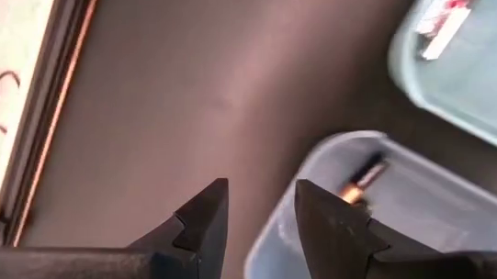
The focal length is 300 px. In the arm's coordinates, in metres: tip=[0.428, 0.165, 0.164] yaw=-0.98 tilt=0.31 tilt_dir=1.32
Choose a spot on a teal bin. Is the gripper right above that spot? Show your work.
Teal bin: pixel (466, 85)
Going straight down, the gripper lands at: (284, 144)
Error right in the picture: about 0.133 m
Error up in the picture: about 0.047 m
Picture right, in the arm's axes = (cos(yaw), sin(yaw)) = (cos(-0.98), sin(-0.98)) = (0.557, -0.830)
Picture up, in the arm's axes = (-sin(yaw), cos(yaw)) = (0.830, 0.557)
Move = error right * picture right + error up * picture up = 0.133 * (0.557, -0.830) + 0.047 * (0.830, 0.557) = (0.113, -0.084) m
Goal = tip + move = (0.428, 0.165) + (0.113, -0.084) = (0.541, 0.081) m
Distance to move = sqrt(0.113^2 + (-0.084)^2) = 0.141 m
Lined up (within 0.02 m)? 0.141 >= 0.02, so no
